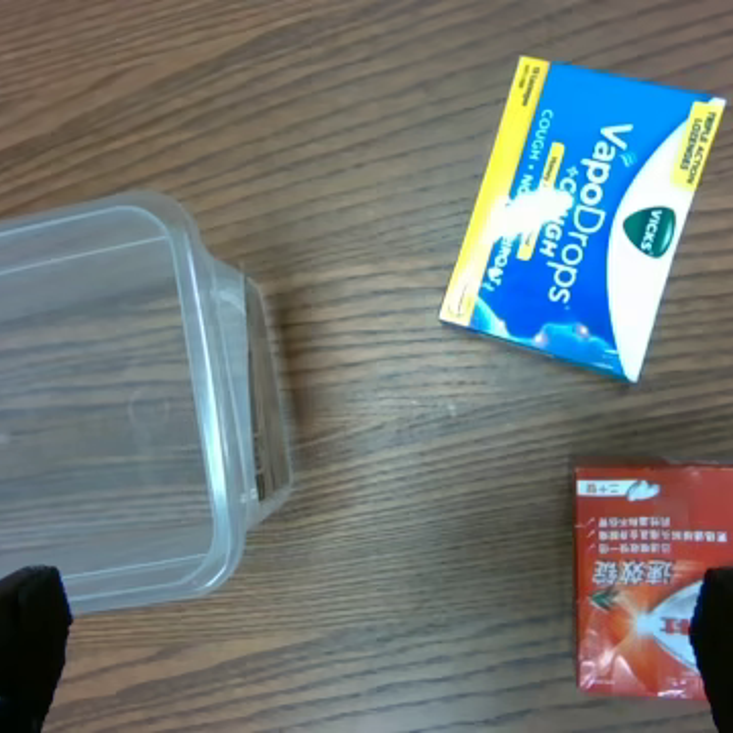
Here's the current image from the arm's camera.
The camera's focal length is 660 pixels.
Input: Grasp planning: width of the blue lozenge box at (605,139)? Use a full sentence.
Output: The blue lozenge box at (605,139) measures 7.8 centimeters across.
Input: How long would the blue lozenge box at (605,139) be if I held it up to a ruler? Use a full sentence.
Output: The longest visible dimension of the blue lozenge box at (605,139) is 11.1 centimeters.
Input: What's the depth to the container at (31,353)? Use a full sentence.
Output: The z-distance from the camera to the container at (31,353) is 33.4 centimeters.
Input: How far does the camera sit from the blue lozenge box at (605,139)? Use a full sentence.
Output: The z-distance from the camera to the blue lozenge box at (605,139) is 25.7 centimeters.
